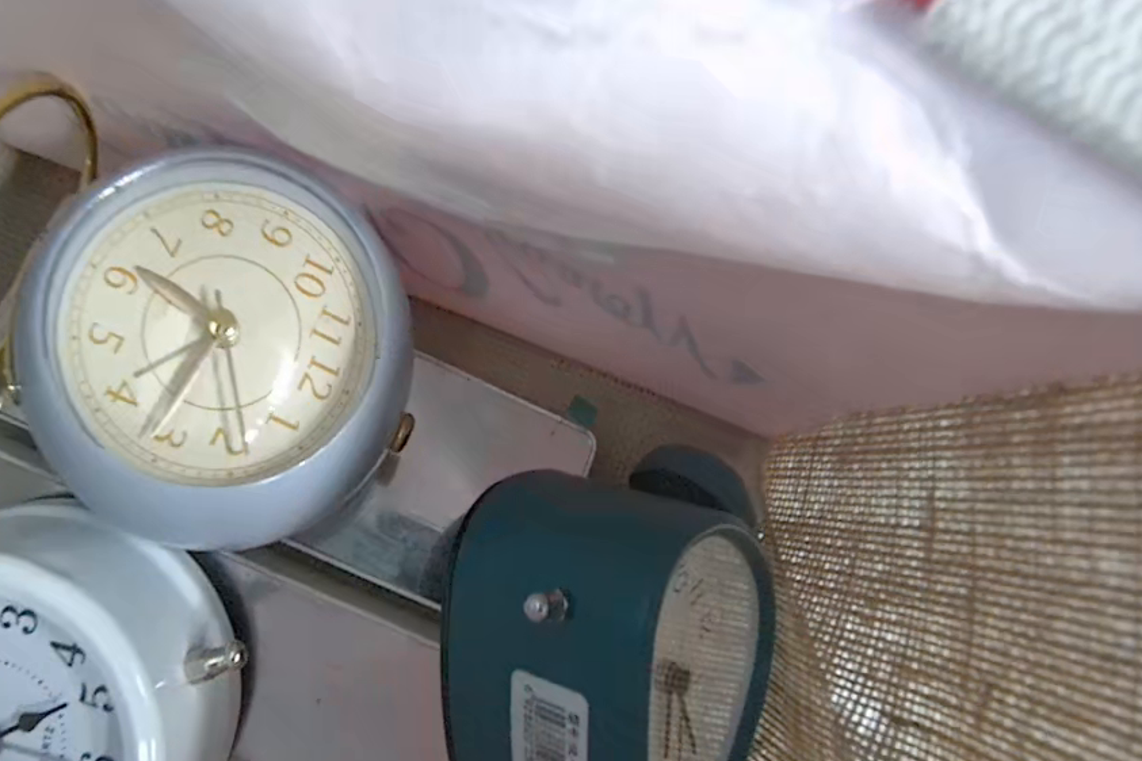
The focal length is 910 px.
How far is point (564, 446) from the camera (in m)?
0.277
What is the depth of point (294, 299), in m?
0.198
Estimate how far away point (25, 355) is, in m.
0.190
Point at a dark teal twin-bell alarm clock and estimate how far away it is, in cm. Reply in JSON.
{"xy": [606, 634], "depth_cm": 19.8}
